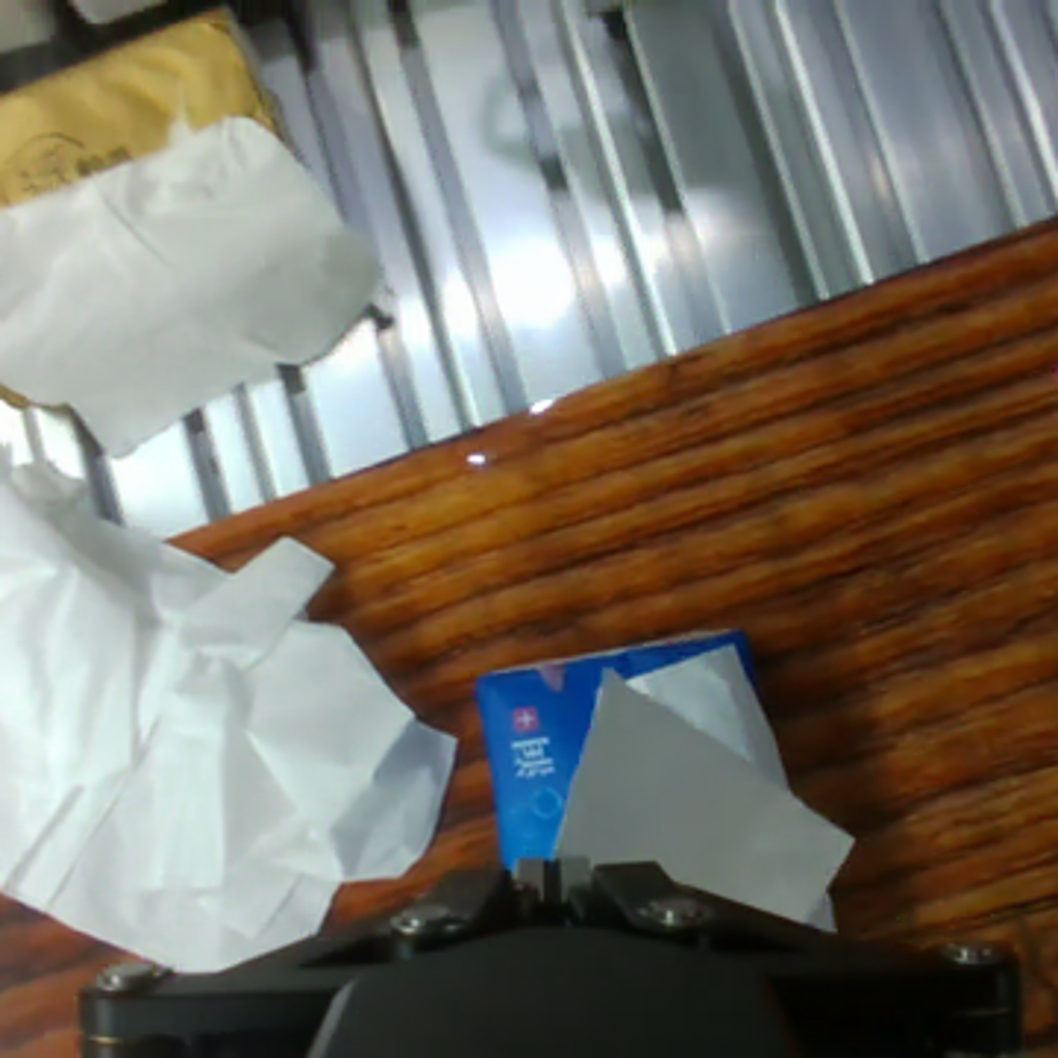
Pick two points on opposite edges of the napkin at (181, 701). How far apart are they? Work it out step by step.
Actual size ≈ 13.5 cm
Edge pixels: (109, 943), (220, 571)
Size in pixels = √((220 − 109)² + (943 − 571)²) = 388 px
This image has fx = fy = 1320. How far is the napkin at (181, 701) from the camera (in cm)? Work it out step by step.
Distance = focal length × actual size / size in pixels = 1320 × 13.5 / 388 = 45.9 cm
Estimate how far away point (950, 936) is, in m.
0.468
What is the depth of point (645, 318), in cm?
50.8
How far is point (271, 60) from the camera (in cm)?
52.7
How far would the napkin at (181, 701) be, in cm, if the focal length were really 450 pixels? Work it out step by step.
Distance = focal length × actual size / size in pixels = 450 × 13.5 / 388 = 15.7 cm
